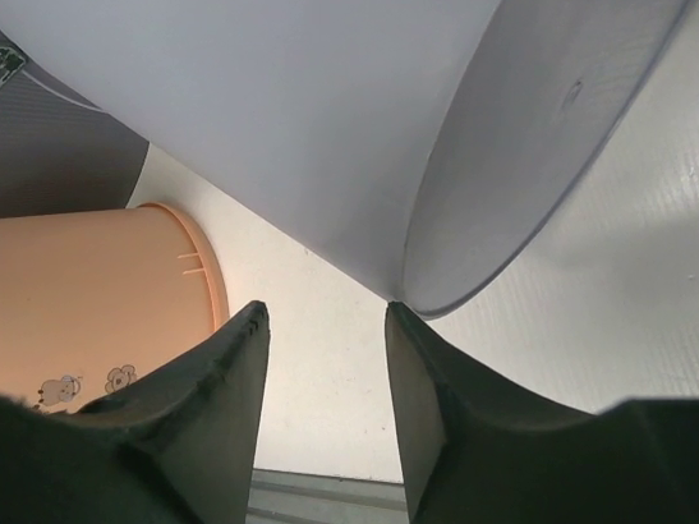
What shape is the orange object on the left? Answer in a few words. Roughly cylindrical, like a tub
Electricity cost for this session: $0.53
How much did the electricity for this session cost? The electricity for this session cost $0.53.
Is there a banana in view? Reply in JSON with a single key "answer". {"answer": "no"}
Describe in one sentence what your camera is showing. Two dark gripper fingers reach over a pale surface, with a large smooth grey object above and an orange tub-like object with small cartoon animals on the left.
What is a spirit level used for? A spirit level is used to check whether a surface is perfectly horizontal or vertical.
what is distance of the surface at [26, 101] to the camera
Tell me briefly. The surface at [26, 101] sits about 460 millimetres away.
